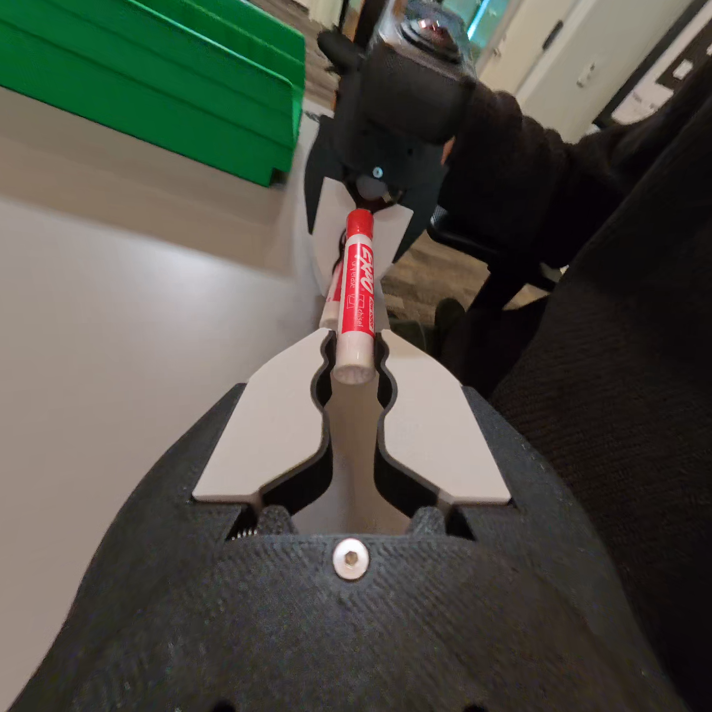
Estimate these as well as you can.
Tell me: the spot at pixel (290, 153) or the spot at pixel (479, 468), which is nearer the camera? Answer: When the spot at pixel (290, 153) and the spot at pixel (479, 468) are compared by distance to the camera, the closer is the spot at pixel (479, 468).
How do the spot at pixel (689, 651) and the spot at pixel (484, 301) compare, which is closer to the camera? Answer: For the spot at pixel (689, 651) versus the spot at pixel (484, 301), closer to the camera is the spot at pixel (689, 651).
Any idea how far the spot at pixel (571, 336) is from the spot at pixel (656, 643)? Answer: The 3D distance between the spot at pixel (571, 336) and the spot at pixel (656, 643) comes to 203 mm.
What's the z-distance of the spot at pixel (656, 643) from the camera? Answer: From where the picture was taken, the spot at pixel (656, 643) is about 183 mm away.
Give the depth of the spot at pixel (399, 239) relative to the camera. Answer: Along the camera's viewing axis, the spot at pixel (399, 239) is 224 mm out.
